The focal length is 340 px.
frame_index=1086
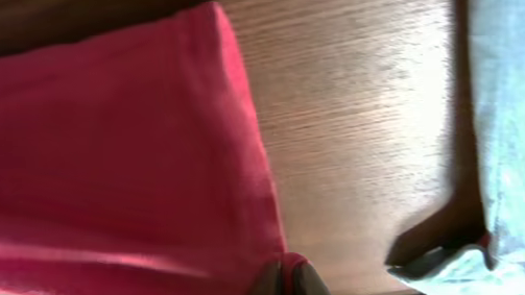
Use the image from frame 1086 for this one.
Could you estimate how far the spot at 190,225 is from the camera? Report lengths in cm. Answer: 18.1 centimeters
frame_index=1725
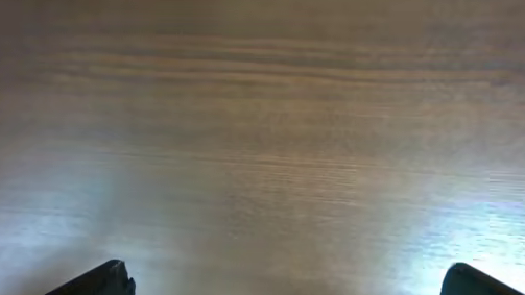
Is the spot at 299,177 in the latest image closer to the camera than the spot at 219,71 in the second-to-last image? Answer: no
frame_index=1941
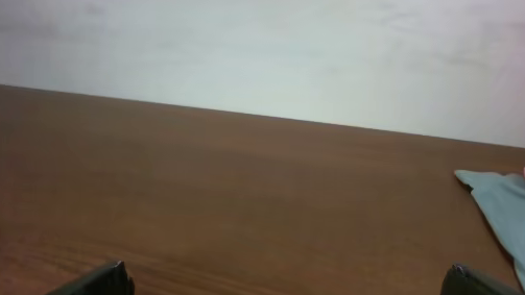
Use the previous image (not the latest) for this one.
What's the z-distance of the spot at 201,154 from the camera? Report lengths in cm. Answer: 31.2 centimeters
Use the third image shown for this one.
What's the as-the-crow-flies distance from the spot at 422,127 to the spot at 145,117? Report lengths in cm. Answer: 50.5 centimeters
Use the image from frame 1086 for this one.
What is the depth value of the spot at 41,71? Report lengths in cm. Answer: 13.2 centimeters
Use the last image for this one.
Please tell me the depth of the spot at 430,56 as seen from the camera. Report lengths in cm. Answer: 53.1 centimeters
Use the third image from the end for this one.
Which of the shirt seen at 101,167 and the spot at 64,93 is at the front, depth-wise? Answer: the spot at 64,93
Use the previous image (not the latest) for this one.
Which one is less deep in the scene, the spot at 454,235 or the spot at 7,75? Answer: the spot at 454,235
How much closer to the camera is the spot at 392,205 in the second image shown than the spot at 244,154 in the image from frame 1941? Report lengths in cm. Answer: 24.0 centimeters
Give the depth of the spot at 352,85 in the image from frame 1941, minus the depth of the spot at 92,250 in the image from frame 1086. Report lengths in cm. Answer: 39.1 centimeters
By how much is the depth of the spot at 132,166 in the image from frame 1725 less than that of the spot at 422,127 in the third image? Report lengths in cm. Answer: 25.3 centimeters
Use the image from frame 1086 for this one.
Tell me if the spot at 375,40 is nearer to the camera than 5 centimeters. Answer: no
